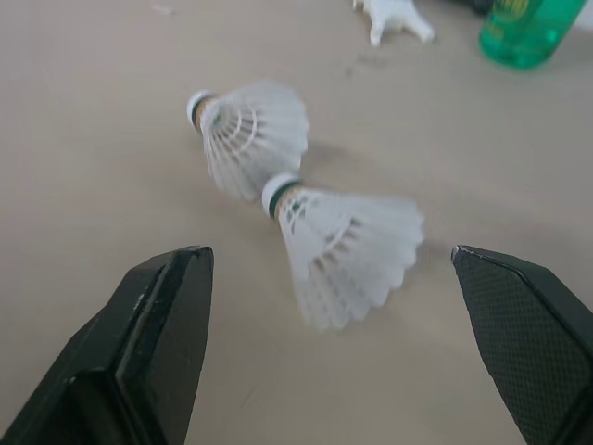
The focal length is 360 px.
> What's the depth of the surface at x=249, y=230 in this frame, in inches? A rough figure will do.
7in.
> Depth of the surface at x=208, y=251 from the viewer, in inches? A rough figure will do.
I'd estimate 4in.
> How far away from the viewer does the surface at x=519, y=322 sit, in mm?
I'd estimate 74mm.
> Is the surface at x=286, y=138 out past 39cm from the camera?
no
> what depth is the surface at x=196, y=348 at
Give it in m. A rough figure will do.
Its depth is about 0.08m.
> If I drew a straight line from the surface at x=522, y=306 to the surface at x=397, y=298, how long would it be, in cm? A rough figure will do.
Approximately 9cm.
